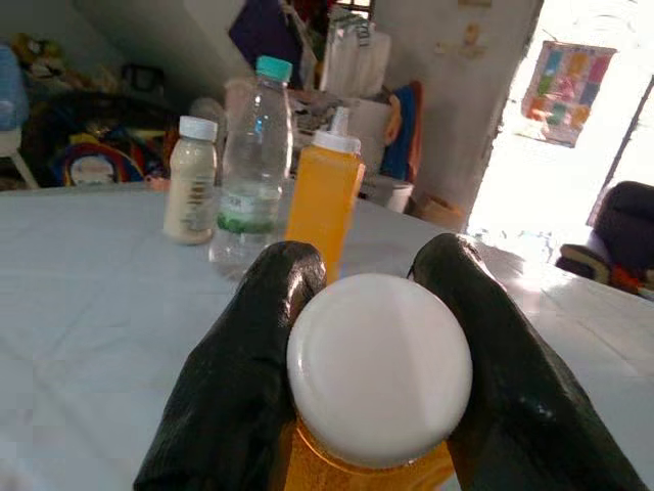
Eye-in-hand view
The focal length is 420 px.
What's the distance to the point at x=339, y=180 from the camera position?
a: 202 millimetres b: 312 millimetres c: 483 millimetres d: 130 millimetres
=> b
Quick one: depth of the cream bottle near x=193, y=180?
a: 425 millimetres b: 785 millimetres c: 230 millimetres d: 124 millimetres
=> a
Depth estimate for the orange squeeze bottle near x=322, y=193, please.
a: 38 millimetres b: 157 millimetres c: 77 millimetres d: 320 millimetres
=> d
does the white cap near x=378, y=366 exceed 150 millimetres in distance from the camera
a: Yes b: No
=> b
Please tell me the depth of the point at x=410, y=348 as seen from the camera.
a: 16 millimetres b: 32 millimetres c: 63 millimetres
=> c
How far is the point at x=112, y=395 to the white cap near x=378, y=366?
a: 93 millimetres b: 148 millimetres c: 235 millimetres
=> c
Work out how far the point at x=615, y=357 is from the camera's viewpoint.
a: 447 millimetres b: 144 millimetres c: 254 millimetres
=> a
